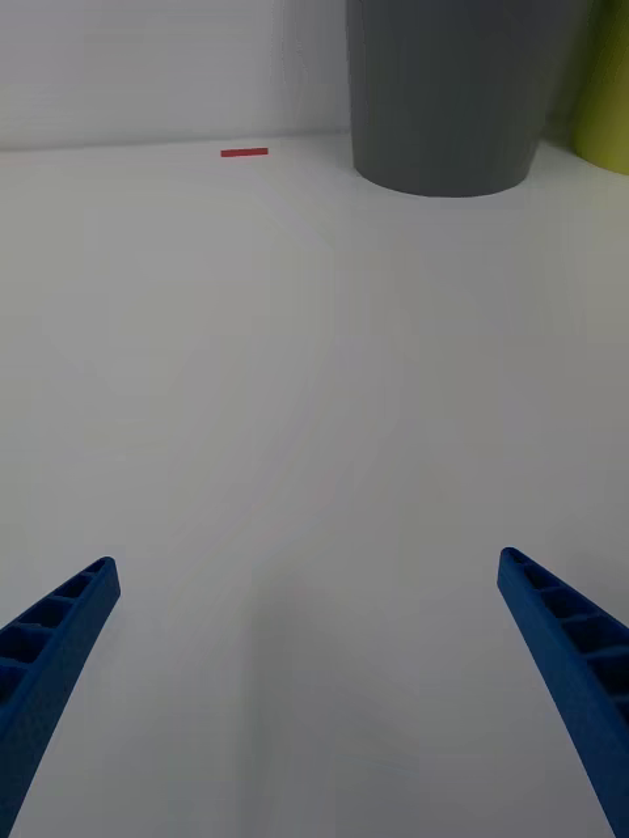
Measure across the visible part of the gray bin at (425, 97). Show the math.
Physical span ≈ 15.2 cm
Edges: (351, 98), (552, 98)
Span in the image = 552 − 351 = 201 px
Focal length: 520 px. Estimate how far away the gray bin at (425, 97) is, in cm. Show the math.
Distance from the camera = focal length × physical span ÷ span in the image = 520 × 15.2 ÷ 201 = 39.3 cm
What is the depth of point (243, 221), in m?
0.387
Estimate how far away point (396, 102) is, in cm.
37.6
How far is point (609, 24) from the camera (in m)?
0.406
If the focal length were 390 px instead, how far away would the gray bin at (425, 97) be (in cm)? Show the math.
Distance from the camera = focal length × physical span ÷ span in the image = 390 × 15.2 ÷ 201 = 29.5 cm
